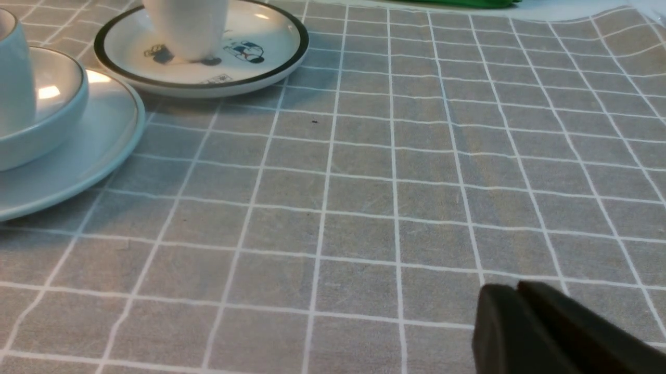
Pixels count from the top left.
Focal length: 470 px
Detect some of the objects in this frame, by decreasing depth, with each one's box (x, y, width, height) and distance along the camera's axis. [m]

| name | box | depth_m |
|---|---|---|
| white cup | [143, 0, 85, 62] | 0.411 |
| white cup | [0, 9, 36, 128] | 0.289 |

